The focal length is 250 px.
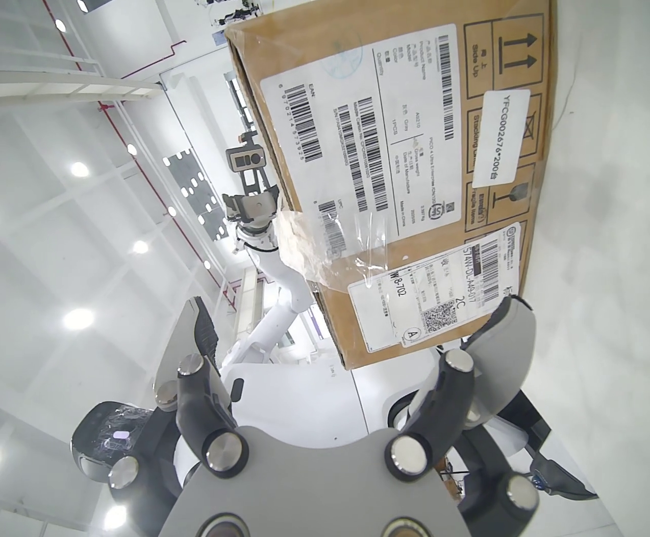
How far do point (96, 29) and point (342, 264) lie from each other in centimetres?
650.6

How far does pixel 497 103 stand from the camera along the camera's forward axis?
0.130m

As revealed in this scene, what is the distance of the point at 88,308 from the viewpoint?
3.233 metres

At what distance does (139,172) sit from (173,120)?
1298 millimetres

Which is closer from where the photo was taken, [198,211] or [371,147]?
[371,147]

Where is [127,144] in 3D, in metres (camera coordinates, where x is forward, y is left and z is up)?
(4.633, 3.973, 2.459)

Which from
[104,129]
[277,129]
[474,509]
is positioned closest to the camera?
[474,509]

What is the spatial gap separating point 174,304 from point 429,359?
5.378m

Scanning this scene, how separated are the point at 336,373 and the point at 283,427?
15.1cm

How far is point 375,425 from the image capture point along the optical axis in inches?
18.90

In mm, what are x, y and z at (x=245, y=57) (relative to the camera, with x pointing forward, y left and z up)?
(106, 36, 95)

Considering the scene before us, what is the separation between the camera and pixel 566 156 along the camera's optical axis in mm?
135

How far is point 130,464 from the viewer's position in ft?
0.204

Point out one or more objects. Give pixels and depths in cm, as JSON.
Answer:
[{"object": "labels", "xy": [355, 126], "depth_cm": 12.5}]

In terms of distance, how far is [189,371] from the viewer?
7.8cm

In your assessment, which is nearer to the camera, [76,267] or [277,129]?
[277,129]

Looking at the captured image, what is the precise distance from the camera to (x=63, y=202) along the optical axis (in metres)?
3.227

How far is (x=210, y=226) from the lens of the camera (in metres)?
6.064
